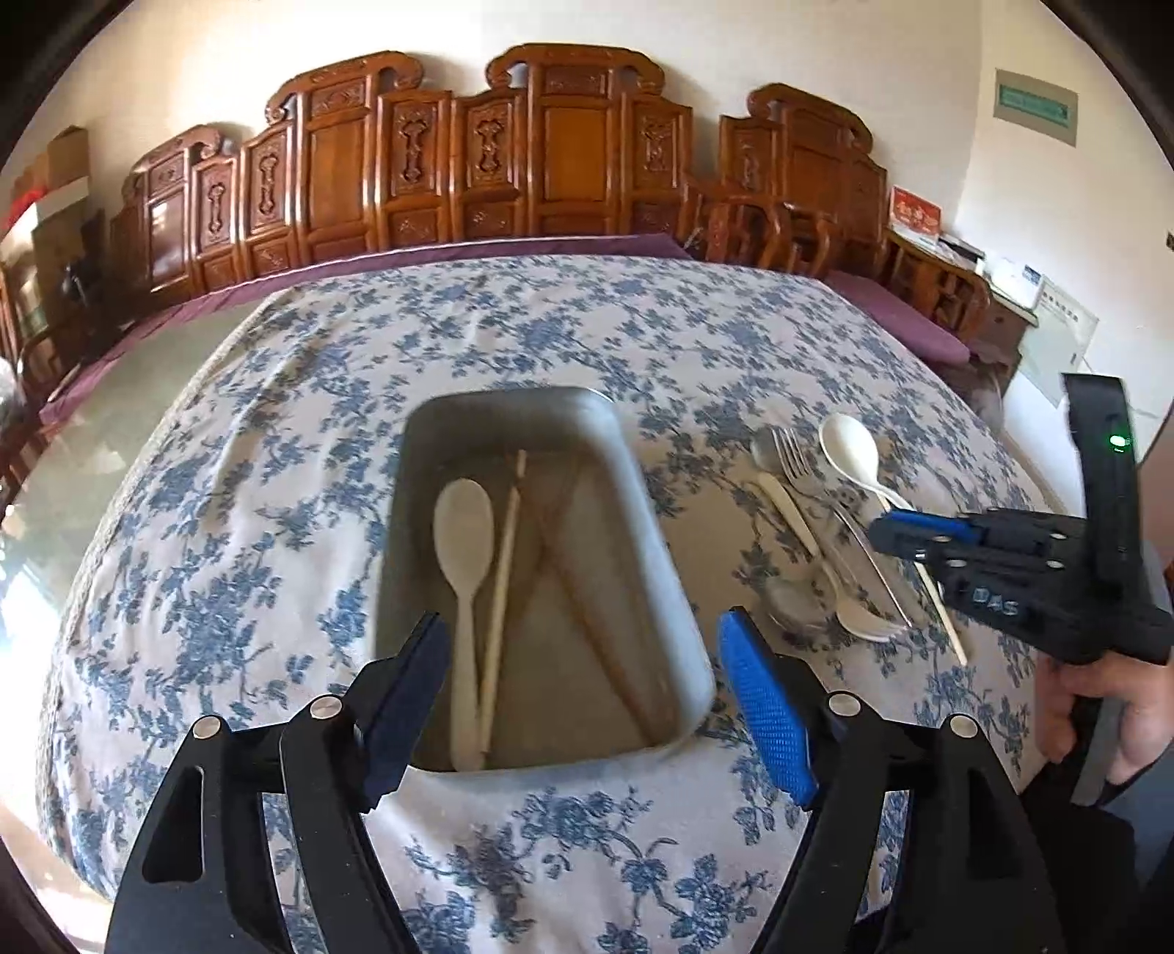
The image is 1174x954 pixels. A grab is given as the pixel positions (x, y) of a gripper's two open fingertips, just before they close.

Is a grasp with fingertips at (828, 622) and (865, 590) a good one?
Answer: No

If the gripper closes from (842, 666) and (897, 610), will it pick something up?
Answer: Yes

